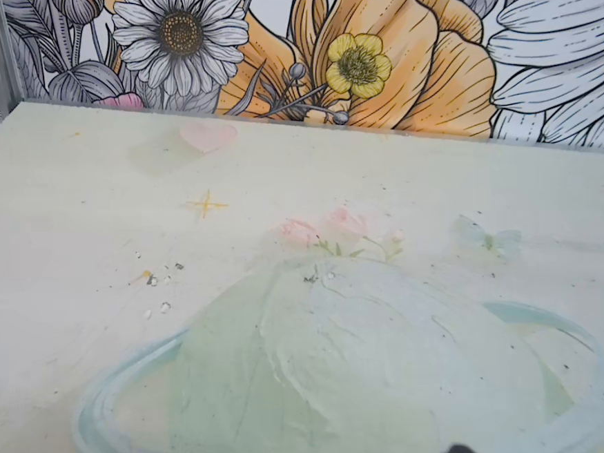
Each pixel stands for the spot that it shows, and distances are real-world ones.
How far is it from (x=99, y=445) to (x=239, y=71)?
13.47 inches

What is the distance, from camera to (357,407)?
0.235m

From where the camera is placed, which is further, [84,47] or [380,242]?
[84,47]

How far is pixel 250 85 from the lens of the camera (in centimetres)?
45.5

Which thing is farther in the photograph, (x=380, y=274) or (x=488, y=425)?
(x=380, y=274)

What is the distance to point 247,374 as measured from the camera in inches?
9.32

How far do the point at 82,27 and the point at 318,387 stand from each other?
37.7 centimetres

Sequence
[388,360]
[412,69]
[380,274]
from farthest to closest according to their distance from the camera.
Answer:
[412,69]
[380,274]
[388,360]

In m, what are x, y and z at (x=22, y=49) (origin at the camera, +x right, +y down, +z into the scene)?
(-0.281, -0.167, 0.421)

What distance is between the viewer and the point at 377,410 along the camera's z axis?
9.28 inches

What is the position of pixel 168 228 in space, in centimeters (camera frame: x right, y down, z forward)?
(-9.3, 0.1, 30.8)

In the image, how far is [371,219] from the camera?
346 millimetres

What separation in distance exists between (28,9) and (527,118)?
0.483 metres

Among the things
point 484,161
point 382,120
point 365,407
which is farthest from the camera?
point 382,120

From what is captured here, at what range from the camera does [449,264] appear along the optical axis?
0.321 metres

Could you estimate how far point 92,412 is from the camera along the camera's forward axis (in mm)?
207

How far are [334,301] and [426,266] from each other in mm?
70

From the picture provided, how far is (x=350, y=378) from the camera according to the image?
0.806 feet

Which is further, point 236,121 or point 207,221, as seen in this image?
point 236,121

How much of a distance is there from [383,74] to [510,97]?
0.386 ft

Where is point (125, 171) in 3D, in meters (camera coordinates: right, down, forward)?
(-0.140, -0.041, 0.347)

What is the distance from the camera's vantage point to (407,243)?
0.331m

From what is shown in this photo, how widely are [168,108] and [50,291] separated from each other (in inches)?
10.26
